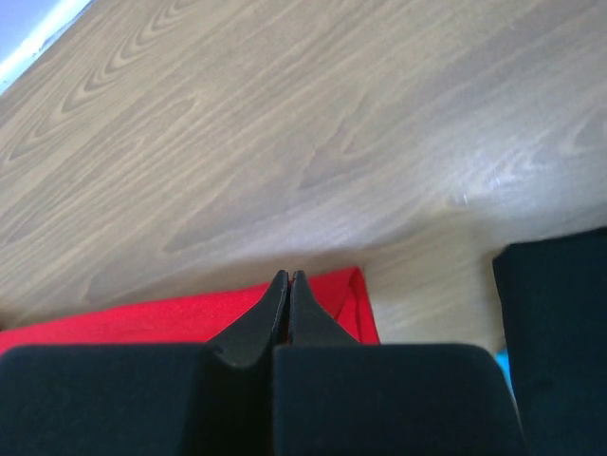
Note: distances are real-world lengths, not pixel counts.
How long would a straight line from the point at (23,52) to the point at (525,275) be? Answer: 47.6 centimeters
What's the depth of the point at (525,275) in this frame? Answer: 17.5 centimeters
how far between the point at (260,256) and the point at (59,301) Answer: 23.2 centimeters
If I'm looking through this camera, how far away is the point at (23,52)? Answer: 36.9 centimeters
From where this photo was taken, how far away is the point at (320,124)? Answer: 25.8 centimeters
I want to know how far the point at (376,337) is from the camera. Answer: 24.5 centimeters
